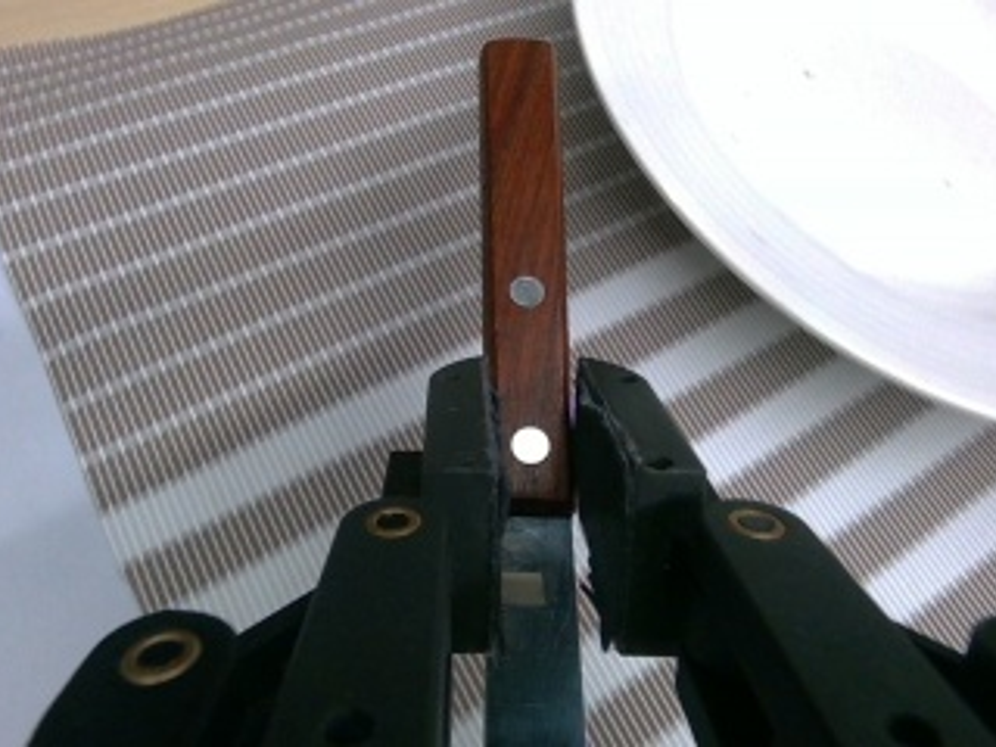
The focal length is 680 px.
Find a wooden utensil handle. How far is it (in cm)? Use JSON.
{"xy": [524, 315], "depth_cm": 9.6}
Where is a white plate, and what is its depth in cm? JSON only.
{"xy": [882, 144], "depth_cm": 19.1}
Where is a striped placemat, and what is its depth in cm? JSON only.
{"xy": [222, 154], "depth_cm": 16.8}
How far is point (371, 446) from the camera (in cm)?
14.6
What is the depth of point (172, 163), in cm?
16.5
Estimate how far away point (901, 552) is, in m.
0.155
